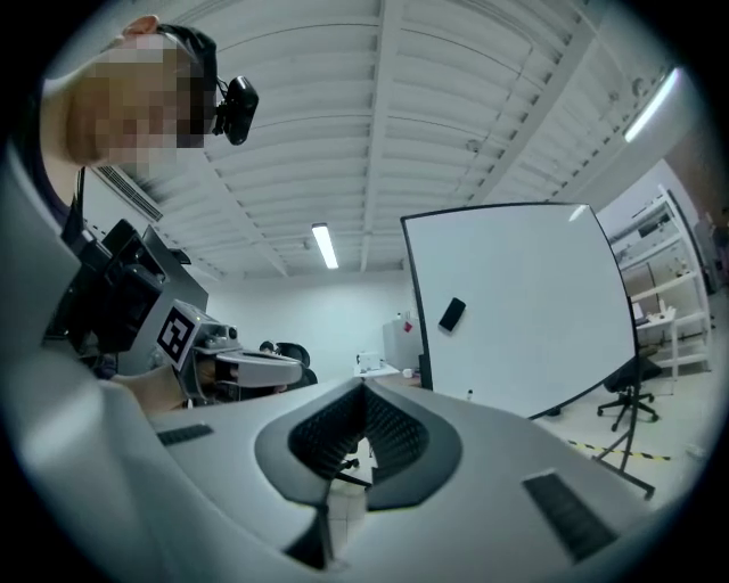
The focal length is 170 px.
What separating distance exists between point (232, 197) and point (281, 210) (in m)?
0.66

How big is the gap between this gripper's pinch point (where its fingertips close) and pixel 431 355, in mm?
526

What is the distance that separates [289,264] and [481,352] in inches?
147.04

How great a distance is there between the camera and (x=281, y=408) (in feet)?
0.20

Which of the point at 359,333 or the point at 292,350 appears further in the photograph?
the point at 359,333

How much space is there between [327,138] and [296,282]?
112.63 inches

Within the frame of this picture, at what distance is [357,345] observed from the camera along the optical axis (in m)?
3.24

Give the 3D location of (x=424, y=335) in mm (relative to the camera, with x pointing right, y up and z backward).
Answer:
(211, -159, -570)

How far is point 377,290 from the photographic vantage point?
11.934 feet

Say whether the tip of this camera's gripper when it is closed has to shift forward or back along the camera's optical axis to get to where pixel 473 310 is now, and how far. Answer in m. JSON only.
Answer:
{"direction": "forward", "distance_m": 0.441}

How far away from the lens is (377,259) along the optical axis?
3.75m

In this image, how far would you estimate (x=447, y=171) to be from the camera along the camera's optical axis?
169.8 centimetres

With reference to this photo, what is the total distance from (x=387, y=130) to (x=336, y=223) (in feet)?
4.92

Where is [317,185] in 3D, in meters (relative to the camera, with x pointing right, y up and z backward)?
(-0.546, 1.231, -1.797)

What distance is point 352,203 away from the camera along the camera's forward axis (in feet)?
7.05

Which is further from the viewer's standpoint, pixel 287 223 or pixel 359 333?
pixel 359 333

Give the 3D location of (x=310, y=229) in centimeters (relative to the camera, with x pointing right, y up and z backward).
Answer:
(-84.2, 95.4, -256.3)

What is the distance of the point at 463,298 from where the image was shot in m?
0.57

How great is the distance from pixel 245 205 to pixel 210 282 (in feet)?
9.48

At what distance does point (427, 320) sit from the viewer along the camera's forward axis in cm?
57.9

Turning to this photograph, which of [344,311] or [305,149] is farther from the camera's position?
[344,311]

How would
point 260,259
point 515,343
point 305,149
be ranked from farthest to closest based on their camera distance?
point 260,259 → point 305,149 → point 515,343

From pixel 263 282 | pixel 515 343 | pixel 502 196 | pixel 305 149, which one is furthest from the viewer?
pixel 263 282

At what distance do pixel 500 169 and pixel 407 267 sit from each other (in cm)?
263.5

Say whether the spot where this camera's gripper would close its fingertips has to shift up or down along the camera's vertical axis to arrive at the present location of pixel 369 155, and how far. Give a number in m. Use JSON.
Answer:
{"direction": "up", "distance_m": 1.331}

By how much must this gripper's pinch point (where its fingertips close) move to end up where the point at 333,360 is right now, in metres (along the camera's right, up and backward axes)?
(-0.577, -1.296, -3.010)

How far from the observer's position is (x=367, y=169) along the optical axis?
5.425ft
